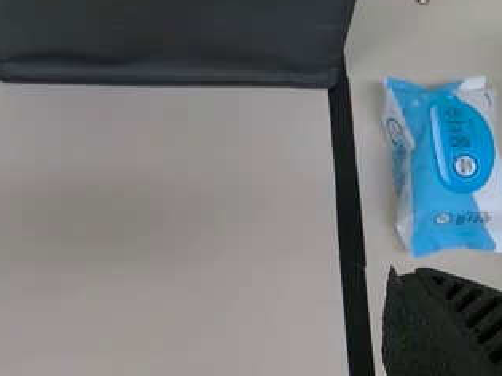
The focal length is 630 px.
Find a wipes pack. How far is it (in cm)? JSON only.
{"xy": [459, 201], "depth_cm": 43.9}
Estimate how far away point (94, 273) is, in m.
0.468
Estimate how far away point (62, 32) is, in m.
0.494
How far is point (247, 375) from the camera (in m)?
0.438
